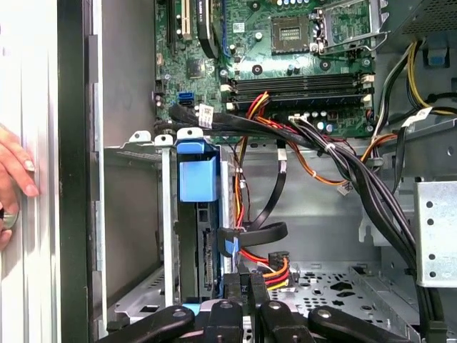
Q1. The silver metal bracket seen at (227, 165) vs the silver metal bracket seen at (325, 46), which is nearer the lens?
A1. The silver metal bracket seen at (227, 165).

